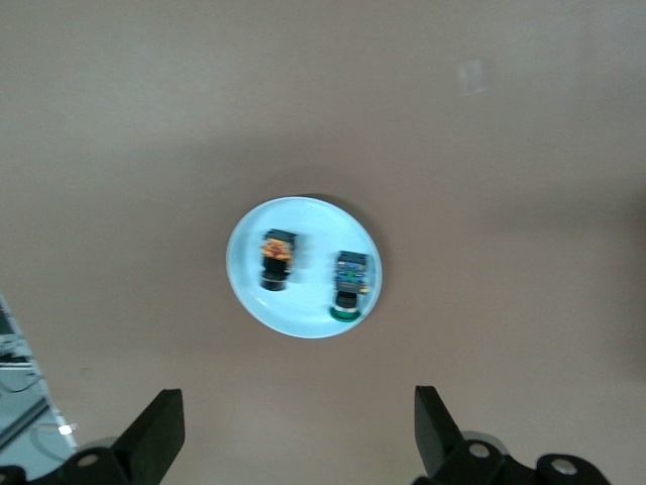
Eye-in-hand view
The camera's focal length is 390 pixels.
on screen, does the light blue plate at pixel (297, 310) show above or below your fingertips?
Above.

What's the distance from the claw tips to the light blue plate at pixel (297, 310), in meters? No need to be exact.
0.34 metres.

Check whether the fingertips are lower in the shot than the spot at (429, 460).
No.

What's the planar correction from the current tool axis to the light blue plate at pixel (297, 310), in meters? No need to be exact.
0.03 metres to the left / 0.05 metres down.

